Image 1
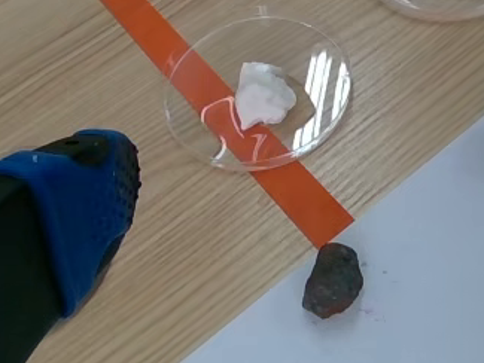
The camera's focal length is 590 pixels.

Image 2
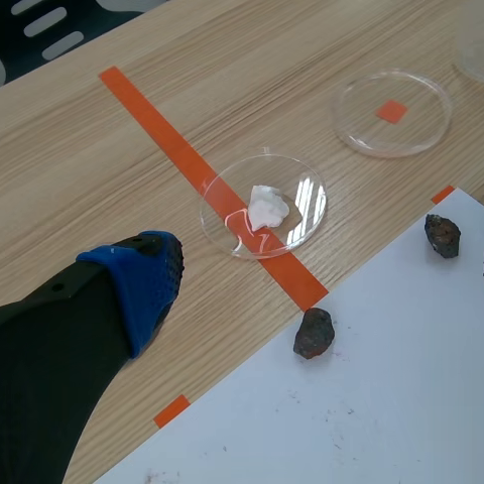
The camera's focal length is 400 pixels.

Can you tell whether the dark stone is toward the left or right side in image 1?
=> right
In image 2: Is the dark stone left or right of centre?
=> right
